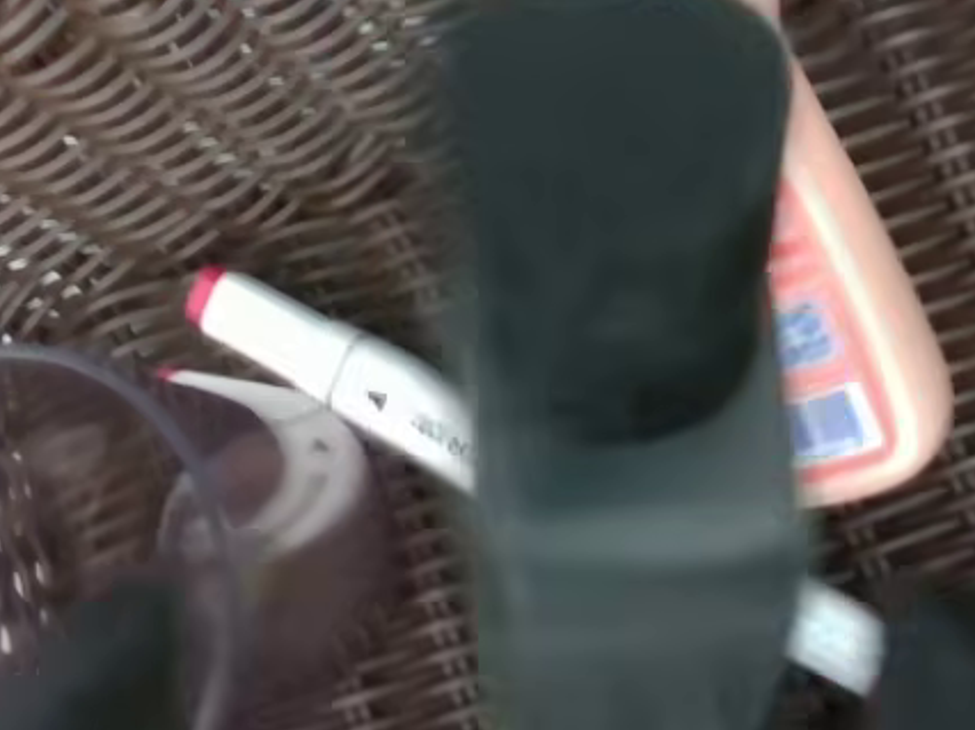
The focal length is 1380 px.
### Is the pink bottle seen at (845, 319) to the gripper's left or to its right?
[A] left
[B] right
B

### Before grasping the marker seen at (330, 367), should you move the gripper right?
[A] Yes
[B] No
B

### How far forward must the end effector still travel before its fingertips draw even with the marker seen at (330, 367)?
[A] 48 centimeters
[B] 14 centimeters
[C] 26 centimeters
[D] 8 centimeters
B

